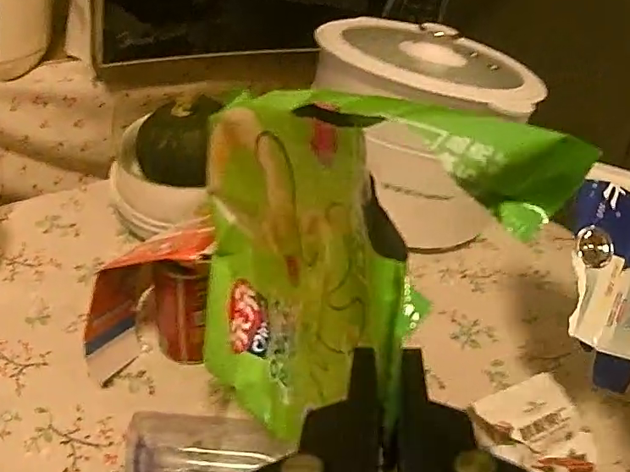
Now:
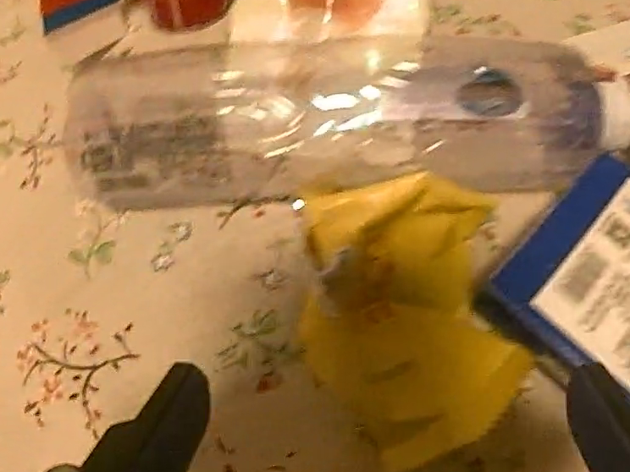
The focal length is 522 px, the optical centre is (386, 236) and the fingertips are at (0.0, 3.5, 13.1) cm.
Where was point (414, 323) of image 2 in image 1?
out of view
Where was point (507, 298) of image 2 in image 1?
out of view
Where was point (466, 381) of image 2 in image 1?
out of view
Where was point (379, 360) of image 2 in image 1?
out of view
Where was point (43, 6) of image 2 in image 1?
[86, 332]
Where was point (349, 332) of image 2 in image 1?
out of view
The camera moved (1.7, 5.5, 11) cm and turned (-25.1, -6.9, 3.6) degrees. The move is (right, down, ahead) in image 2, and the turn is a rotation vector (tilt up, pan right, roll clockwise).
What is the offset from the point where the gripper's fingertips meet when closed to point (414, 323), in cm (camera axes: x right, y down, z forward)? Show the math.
Match in image 1: out of view, so can't triangulate
Depth by eye ≈ 15.7 cm
Right of the camera = (x - centre x) · depth / focal length = (414 - 386) · 15.7 / 522 = 0.8 cm
Down from the camera = (y - centre y) · depth / focal length = (323 - 236) · 15.7 / 522 = 2.6 cm
From the fingertips = (right, down, depth) - fingertips = (0.8, 2.6, 15.7) - (0.0, 3.5, 13.1) = (0.8, -0.9, 2.6) cm
If I closed now, would that point be between the fingertips? no
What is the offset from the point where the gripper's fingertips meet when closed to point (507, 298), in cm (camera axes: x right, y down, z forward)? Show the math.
Match in image 1: out of view, so can't triangulate
Depth by eye ≈ 17.2 cm
Right of the camera = (x - centre x) · depth / focal length = (507 - 386) · 17.2 / 522 = 4.0 cm
Down from the camera = (y - centre y) · depth / focal length = (298 - 236) · 17.2 / 522 = 2.0 cm
From the fingertips = (right, down, depth) - fingertips = (4.0, 2.0, 17.2) - (0.0, 3.5, 13.1) = (4.0, -1.5, 4.1) cm
If I closed now, would that point be between the fingertips? no
